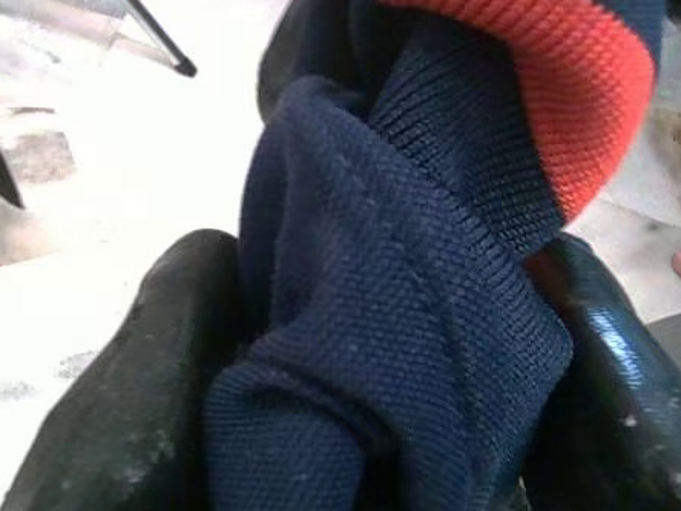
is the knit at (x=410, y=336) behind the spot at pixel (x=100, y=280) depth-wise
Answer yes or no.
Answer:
No.
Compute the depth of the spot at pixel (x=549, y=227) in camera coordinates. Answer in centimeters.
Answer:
About 6.5 centimetres.
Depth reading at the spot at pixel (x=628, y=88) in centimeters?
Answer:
About 6.2 centimetres.
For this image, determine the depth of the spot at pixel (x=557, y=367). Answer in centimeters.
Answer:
About 6.5 centimetres.
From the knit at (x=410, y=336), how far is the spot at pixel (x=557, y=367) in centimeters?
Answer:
About 2.0 centimetres.
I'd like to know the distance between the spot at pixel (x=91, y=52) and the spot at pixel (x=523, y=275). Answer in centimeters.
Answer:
About 115.7 centimetres.
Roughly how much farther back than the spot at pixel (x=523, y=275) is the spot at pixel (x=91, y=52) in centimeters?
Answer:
About 100.0 centimetres.
